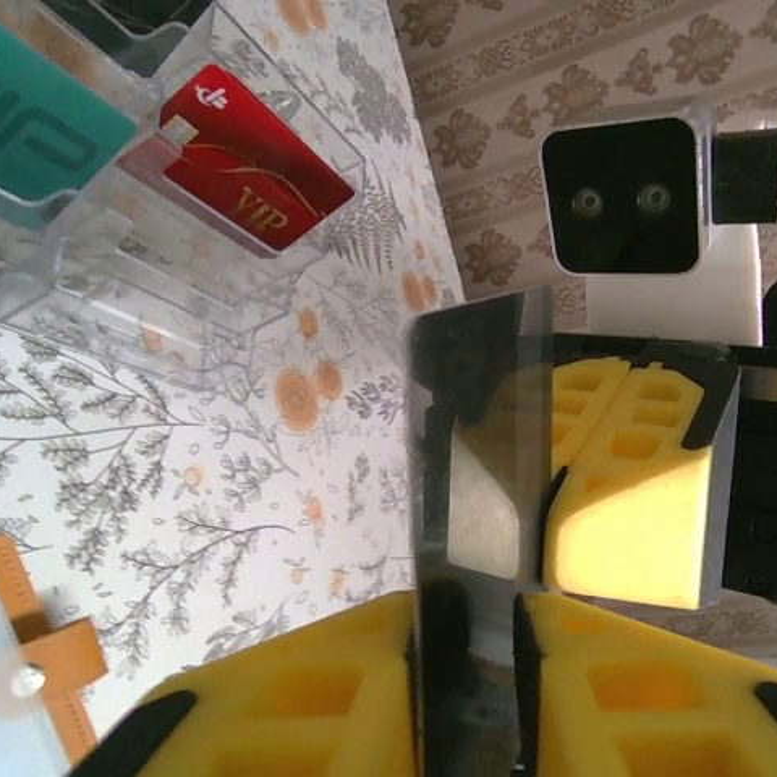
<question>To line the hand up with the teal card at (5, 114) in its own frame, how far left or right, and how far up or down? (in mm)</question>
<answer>140 mm left, 64 mm up.</answer>
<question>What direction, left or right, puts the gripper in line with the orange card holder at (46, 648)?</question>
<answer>Left.</answer>
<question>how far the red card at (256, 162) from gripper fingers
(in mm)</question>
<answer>223 mm.</answer>
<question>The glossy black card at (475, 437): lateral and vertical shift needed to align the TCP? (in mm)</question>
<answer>0 mm left, 32 mm up.</answer>
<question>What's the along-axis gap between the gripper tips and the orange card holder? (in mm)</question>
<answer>77 mm.</answer>
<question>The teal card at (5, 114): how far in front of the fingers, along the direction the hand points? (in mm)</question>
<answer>136 mm.</answer>
